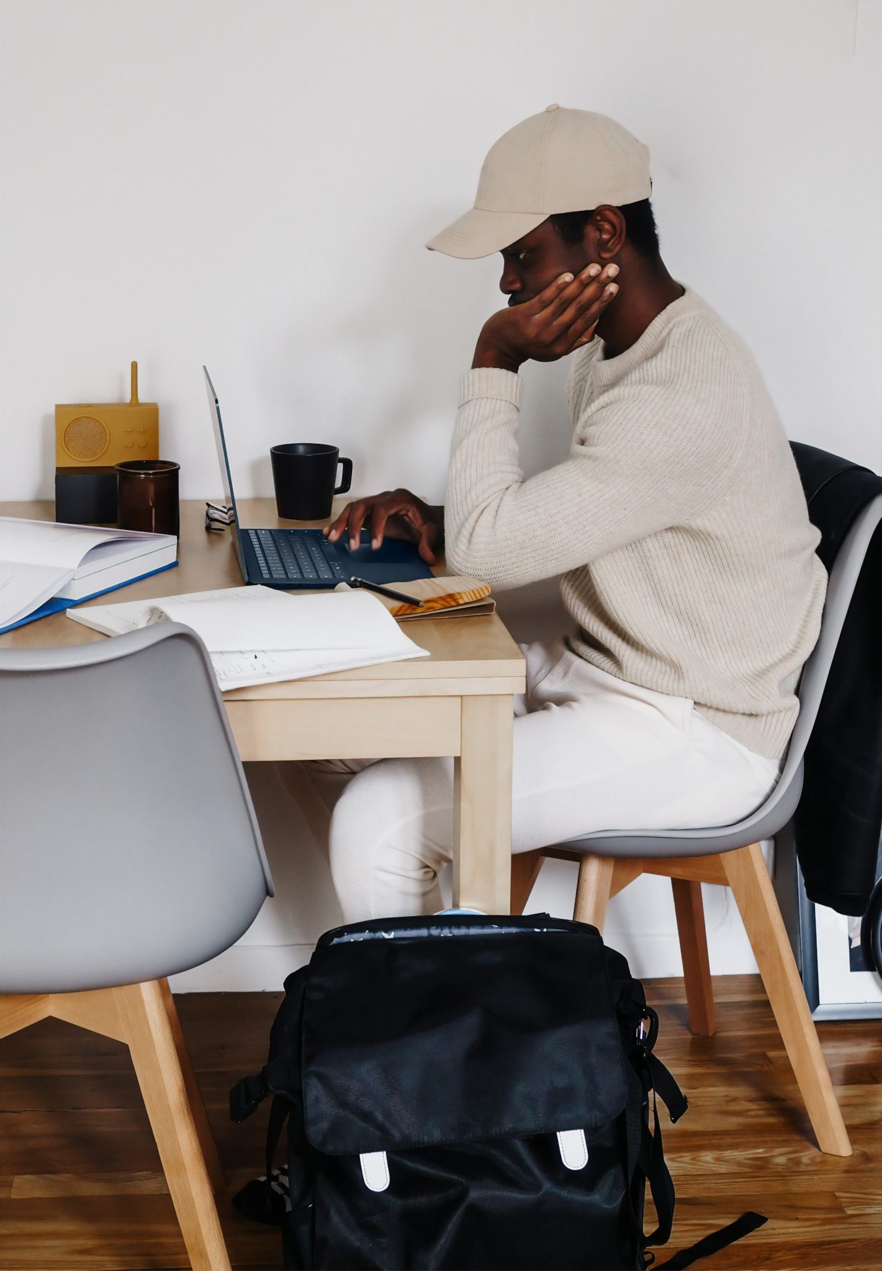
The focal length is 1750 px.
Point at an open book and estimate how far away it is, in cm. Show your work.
Pixel: (269, 630)
Endpoints: (67, 615), (426, 653)
Apparent span = √((426 - 67)² + (653 - 615)²) = 361 px
Physical span ≈ 36.8 cm
Distance from the camera = focal length × physical span / apparent span = 1750 × 36.8 / 361 = 178.4 cm
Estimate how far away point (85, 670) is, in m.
1.601
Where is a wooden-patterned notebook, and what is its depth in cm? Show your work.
Pixel: (441, 597)
Endpoints: (378, 599), (493, 600)
Apparent span = √((493 - 378)² + (600 - 599)²) = 115 px
Physical span ≈ 12.8 cm
Distance from the camera = focal length × physical span / apparent span = 1750 × 12.8 / 115 = 194.8 cm
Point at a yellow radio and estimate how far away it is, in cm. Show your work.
Pixel: (105, 432)
Endpoints: (55, 442), (157, 421)
Apparent span = √((157 - 55)² + (442 - 421)²) = 104 px
Physical span ≈ 14.2 cm
Distance from the camera = focal length × physical span / apparent span = 1750 × 14.2 / 104 = 238.9 cm
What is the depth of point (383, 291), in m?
2.443
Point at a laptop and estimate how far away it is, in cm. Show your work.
Pixel: (306, 544)
Endpoints: (225, 493), (429, 577)
Apparent span = √((429 - 225)² + (577 - 493)²) = 221 px
Physical span ≈ 26.5 cm
Distance from the camera = focal length × physical span / apparent span = 1750 × 26.5 / 221 = 209.8 cm
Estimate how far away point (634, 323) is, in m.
2.058
